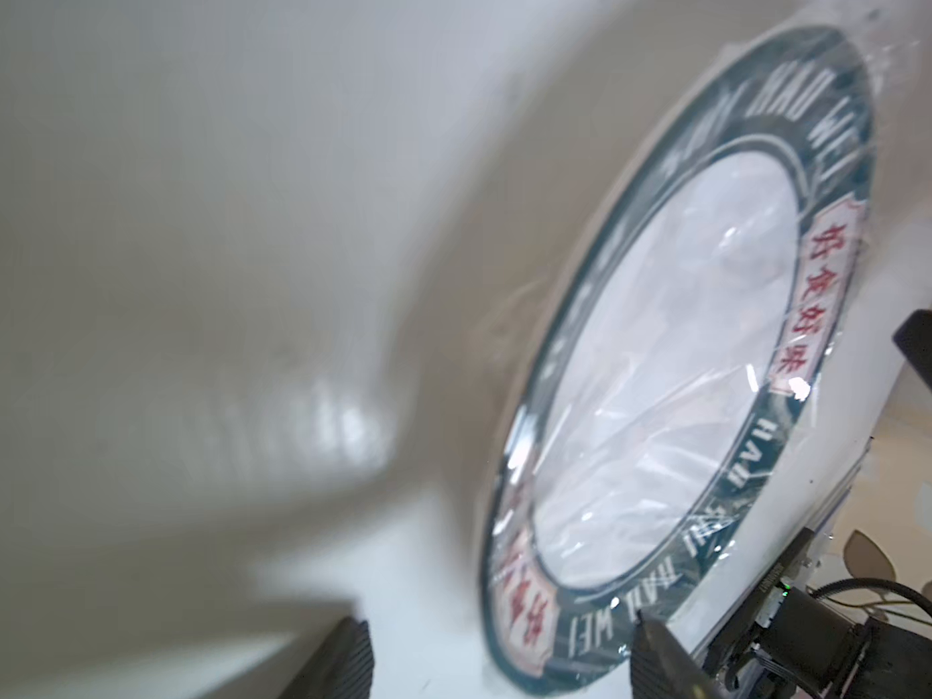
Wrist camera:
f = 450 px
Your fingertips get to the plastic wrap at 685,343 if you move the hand 5 cm right, 4 cm up and 5 cm forward.
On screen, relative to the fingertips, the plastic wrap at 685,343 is higher.
